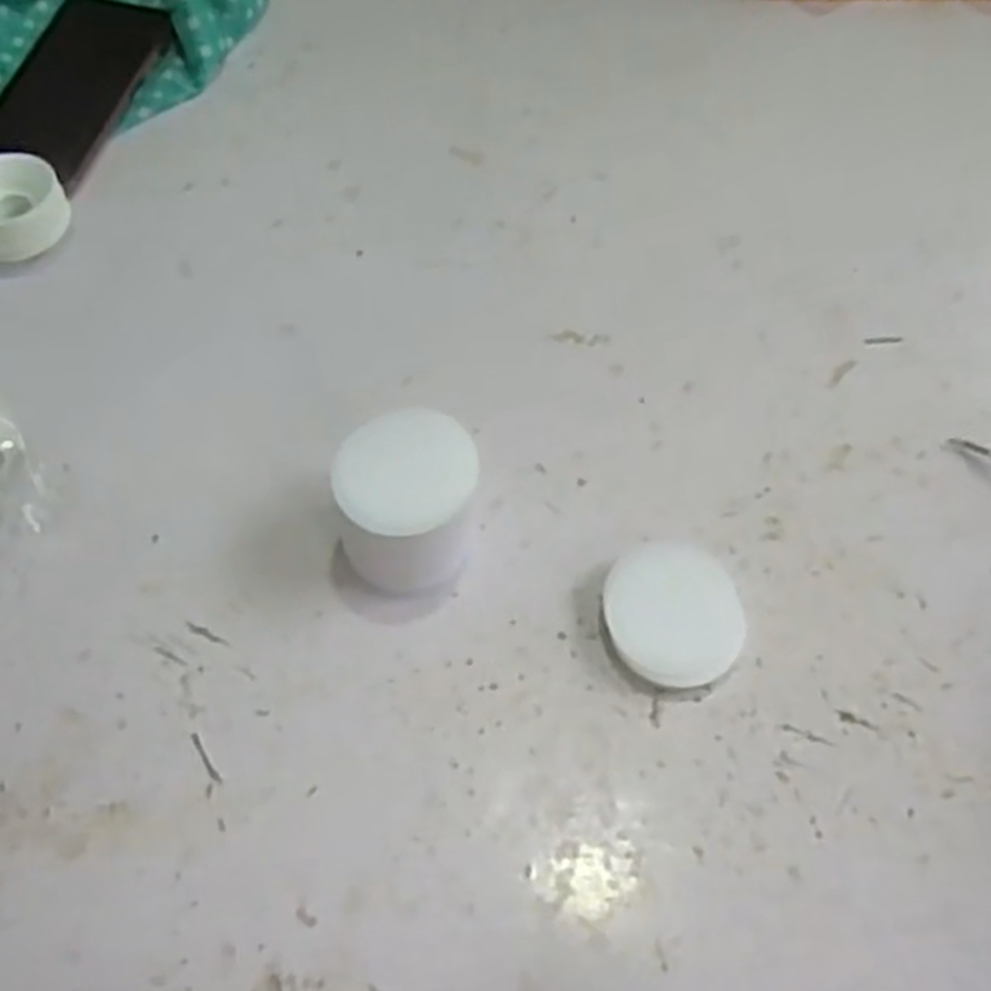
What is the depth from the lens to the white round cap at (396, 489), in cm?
46.0
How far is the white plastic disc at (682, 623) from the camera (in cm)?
47.0
